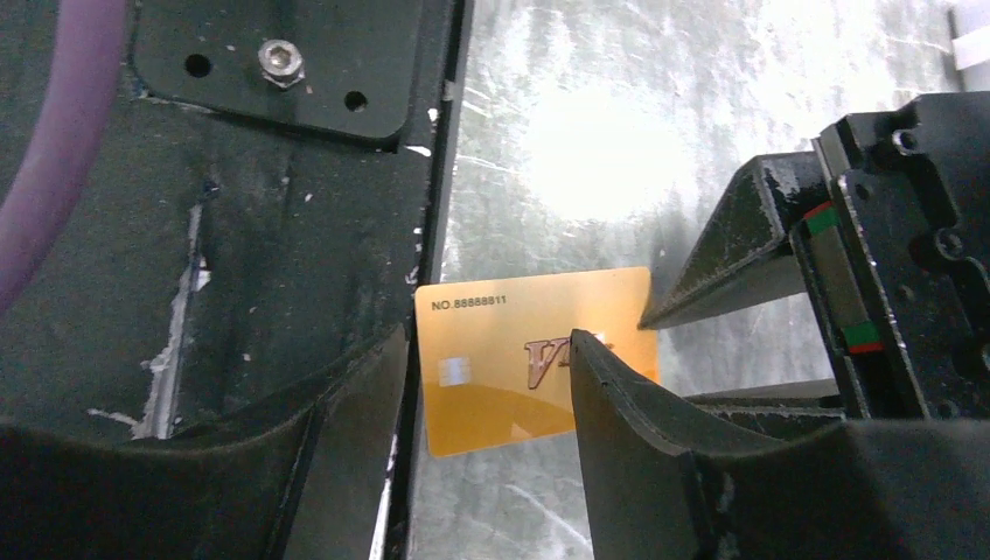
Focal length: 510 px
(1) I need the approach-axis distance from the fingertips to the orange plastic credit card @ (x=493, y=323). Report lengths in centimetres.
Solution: 1.4 centimetres.
